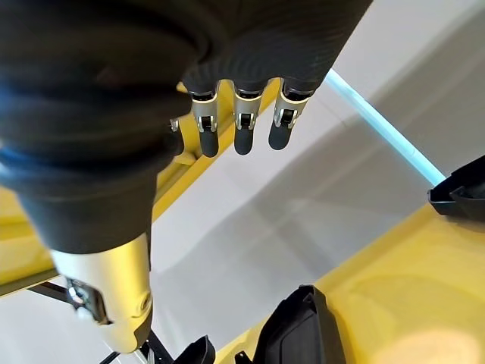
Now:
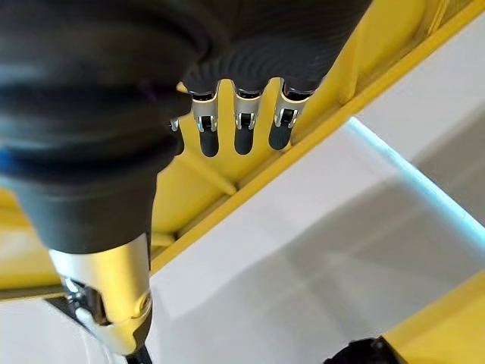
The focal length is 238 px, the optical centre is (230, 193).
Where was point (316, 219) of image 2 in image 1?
[280, 169]
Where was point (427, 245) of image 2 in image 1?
[379, 182]
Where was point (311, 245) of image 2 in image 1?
[277, 194]
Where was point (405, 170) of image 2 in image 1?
[363, 109]
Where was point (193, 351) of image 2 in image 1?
[184, 295]
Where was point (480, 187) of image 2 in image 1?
[431, 122]
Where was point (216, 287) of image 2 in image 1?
[195, 241]
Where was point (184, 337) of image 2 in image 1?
[174, 286]
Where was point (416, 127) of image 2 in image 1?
[375, 61]
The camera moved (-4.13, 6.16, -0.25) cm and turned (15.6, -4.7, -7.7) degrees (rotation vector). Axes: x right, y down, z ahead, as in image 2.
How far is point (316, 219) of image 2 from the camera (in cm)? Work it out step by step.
In image 1: (280, 169)
Lens distortion: small
Without the rotation = (280, 169) rotated by (-15.6, 4.7, 7.7) degrees = (300, 243)
Shift in y = 243 - 219 = 24 px
Pixels from centre = 243 - 193 = 50 px
Depth = (focal length * move down - pixels from centre * move ahead) / shift = (238 * 6.16 - 50 * (-0.25)) / 24 = (1466.08 - (-12.5)) / 24 = 1478.58 / 24 = 61.6 cm
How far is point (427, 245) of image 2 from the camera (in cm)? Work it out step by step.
In image 1: (379, 182)
Lens distortion: small
Without the rotation = (379, 182) rotated by (-15.6, 4.7, 7.7) degrees = (410, 273)
Shift in y = 273 - 245 = 28 px
Pixels from centre = 273 - 193 = 80 px
Depth = (focal length * move down - pixels from centre * move ahead) / shift = (238 * 6.16 - 80 * (-0.25)) / 28 = (1466.08 - (-20)) / 28 = 1486.08 / 28 = 53.1 cm
